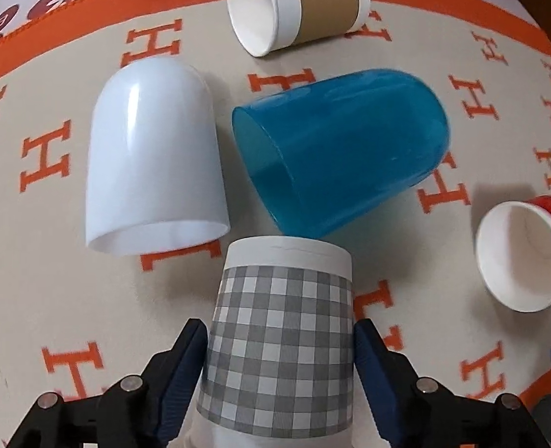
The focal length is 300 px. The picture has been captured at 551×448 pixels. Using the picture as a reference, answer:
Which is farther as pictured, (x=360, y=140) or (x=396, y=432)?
(x=360, y=140)

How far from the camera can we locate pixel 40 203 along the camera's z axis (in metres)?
0.151

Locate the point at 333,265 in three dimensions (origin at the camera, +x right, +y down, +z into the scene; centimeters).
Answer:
(2.0, 1.4, 10.4)

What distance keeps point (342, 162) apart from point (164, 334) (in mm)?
122

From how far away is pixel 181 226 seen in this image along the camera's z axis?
0.148 m

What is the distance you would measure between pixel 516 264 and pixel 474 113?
0.130 m

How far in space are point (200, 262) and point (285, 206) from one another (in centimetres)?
5.3

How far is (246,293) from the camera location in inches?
3.80

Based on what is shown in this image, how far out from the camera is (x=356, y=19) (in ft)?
0.560

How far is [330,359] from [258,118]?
9.1 centimetres

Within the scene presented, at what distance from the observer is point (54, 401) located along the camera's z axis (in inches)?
2.30

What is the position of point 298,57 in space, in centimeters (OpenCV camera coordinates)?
(1.6, -11.9, 19.2)

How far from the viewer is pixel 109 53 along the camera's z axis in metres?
0.180

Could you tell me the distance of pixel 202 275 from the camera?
15.4 centimetres

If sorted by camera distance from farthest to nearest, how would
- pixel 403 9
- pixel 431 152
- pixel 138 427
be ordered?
pixel 403 9, pixel 431 152, pixel 138 427

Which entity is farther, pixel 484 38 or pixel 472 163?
pixel 484 38

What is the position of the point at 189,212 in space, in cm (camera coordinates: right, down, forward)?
(-3.2, -0.5, 10.9)

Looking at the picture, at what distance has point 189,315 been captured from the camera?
0.488ft

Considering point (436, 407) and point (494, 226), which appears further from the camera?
point (494, 226)

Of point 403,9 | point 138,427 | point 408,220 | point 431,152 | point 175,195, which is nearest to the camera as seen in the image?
point 138,427

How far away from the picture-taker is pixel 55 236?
0.148 metres

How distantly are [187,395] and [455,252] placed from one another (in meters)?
0.176

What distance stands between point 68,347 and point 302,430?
143 mm
